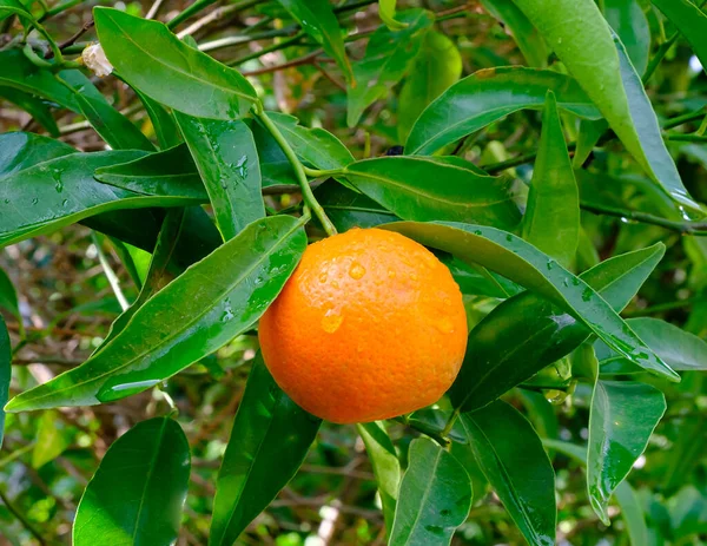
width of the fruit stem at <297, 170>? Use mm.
roughly 3 mm
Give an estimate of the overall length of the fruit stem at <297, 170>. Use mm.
roughly 50 mm
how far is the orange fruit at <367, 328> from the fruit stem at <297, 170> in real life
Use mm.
roughly 71 mm
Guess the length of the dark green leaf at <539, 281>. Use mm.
roughly 97 mm
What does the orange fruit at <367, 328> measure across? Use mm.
roughly 62 mm
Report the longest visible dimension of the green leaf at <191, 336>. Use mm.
roughly 99 mm
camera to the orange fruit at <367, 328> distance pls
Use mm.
roughly 352 mm
